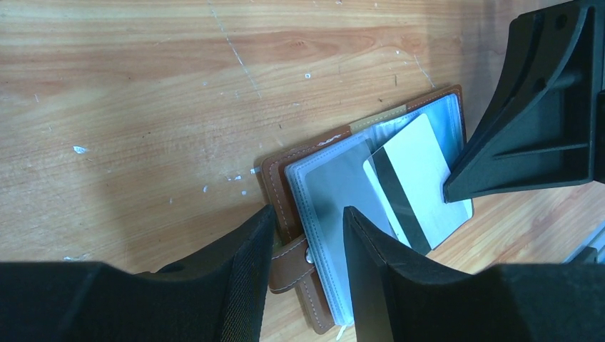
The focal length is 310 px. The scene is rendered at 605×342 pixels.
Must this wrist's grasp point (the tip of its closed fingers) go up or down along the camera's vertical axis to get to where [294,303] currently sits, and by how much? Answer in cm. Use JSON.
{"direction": "down", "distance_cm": 5.1}

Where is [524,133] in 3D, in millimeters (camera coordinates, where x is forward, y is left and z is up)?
(183, -130, 24)

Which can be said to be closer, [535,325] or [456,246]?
[535,325]

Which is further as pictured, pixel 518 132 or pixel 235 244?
pixel 518 132

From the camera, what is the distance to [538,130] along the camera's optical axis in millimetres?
183

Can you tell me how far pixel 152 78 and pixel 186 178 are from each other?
0.042 meters

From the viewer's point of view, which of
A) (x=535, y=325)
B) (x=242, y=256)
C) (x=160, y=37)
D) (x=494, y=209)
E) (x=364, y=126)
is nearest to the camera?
(x=535, y=325)

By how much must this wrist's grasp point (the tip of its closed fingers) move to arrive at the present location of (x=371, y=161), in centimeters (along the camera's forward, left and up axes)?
(2.3, -3.6, 2.6)

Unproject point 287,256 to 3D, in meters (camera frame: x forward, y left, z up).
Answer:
(0.153, 0.010, -0.041)

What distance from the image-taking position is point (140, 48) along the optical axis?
0.386 feet

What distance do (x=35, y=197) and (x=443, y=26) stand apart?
24.2 centimetres

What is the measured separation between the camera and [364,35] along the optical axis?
17.5cm

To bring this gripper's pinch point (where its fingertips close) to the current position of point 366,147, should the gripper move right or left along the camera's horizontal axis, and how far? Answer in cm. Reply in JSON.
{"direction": "right", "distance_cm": 3.3}

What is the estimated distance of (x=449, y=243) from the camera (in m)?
0.238

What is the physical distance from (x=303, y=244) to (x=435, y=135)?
0.113 meters

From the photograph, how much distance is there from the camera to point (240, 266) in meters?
0.088

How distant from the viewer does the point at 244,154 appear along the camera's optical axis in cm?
14.4

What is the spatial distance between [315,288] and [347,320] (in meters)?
0.025

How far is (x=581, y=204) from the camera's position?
0.384 metres

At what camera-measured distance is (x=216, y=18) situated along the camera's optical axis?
0.432 feet

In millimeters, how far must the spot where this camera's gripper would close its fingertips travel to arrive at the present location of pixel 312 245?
19

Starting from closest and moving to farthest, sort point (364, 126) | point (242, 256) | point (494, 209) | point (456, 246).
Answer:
point (242, 256) → point (364, 126) → point (456, 246) → point (494, 209)

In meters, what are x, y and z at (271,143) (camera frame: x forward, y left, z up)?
(0.151, 0.018, 0.015)

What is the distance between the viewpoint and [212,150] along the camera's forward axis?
13.6 cm

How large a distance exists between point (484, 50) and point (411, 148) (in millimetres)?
124

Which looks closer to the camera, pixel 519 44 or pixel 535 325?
pixel 535 325
